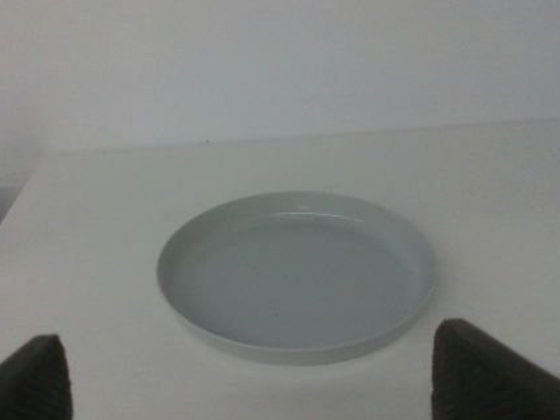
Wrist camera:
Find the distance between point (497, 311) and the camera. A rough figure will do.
The camera is 0.37 m from point (497, 311).
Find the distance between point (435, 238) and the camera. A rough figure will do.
The camera is 0.45 m from point (435, 238).
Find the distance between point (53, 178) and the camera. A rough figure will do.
The camera is 0.58 m from point (53, 178).
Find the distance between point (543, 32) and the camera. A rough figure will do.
The camera is 0.58 m from point (543, 32).
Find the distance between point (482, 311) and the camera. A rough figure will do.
The camera is 0.37 m from point (482, 311).
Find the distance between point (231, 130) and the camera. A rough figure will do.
The camera is 0.62 m from point (231, 130).
